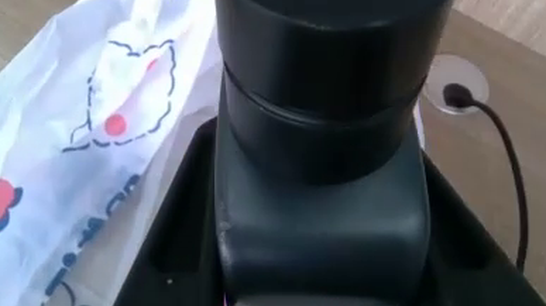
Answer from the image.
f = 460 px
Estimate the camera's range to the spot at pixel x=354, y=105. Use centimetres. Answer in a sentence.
The estimated depth of the spot at pixel x=354, y=105 from the camera is 6.1 cm.
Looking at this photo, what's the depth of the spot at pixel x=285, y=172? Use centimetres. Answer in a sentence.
The z-distance from the camera to the spot at pixel x=285, y=172 is 7.6 cm.
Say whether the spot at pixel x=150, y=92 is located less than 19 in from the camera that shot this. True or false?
True
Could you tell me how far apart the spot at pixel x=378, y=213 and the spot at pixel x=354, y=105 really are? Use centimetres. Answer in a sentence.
The distance separating the spot at pixel x=378, y=213 and the spot at pixel x=354, y=105 is roughly 2.4 cm.
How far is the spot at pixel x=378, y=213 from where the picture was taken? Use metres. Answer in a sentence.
Along the camera's viewing axis, the spot at pixel x=378, y=213 is 0.077 m out.
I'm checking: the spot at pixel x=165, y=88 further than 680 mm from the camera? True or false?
False
